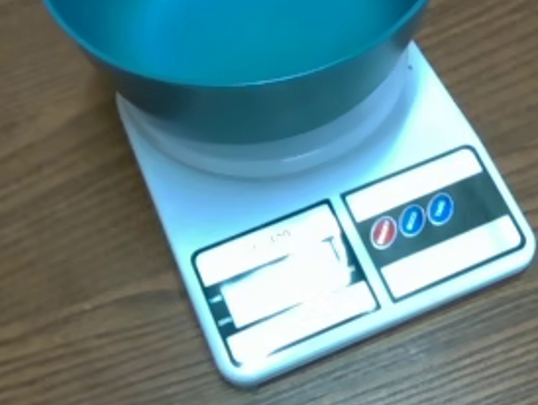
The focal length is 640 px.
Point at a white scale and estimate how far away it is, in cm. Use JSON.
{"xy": [346, 225], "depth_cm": 28.7}
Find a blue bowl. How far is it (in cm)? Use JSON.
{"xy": [242, 12], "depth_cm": 31.3}
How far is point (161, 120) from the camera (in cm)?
26.3
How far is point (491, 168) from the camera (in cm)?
29.7
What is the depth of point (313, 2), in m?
0.312
